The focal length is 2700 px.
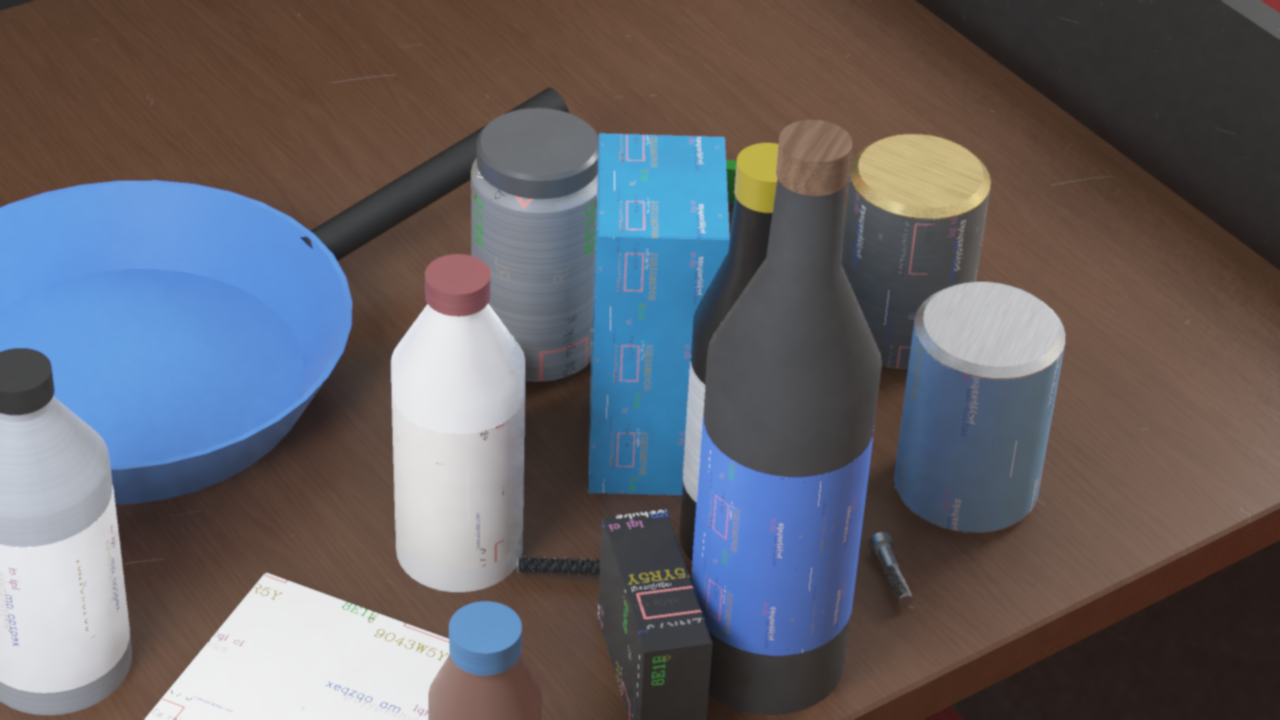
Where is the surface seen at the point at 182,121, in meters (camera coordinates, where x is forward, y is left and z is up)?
(1.617, 0.274, 0.143)

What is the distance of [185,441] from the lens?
139.0 centimetres

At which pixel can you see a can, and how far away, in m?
(978, 406), 1.306 m

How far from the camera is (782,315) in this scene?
1.13 meters

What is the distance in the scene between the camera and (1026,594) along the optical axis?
4.371 ft

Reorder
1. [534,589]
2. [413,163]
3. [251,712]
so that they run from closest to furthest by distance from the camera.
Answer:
[251,712], [534,589], [413,163]

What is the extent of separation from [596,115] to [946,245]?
1.021 ft

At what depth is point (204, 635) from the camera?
50.76 inches

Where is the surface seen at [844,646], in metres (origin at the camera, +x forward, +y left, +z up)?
(1.267, -0.096, -0.135)

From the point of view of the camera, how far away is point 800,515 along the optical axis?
1183 mm

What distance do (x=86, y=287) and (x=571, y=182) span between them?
0.30 m

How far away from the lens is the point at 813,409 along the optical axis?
1145 millimetres

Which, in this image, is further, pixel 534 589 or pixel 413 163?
pixel 413 163

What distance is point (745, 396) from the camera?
45.27 inches

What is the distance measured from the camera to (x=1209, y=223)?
5.175 ft

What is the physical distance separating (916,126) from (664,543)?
1.567 ft

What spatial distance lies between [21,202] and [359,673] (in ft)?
1.25

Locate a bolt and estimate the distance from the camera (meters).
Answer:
[890, 566], 1.331 meters

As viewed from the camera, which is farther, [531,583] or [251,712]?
[531,583]
